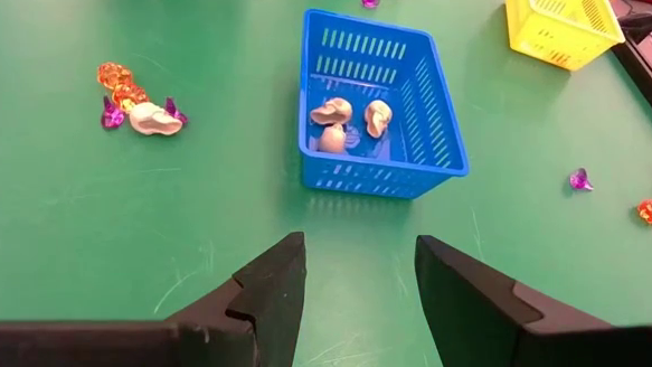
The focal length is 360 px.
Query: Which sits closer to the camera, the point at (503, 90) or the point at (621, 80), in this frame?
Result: the point at (503, 90)
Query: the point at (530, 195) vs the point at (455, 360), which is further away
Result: the point at (530, 195)
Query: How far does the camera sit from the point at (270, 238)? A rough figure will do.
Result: 9 inches
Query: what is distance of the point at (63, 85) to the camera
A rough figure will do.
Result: 11 inches
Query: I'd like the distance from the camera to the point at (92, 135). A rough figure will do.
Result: 10 inches
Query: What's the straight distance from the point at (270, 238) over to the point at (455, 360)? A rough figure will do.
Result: 7 inches
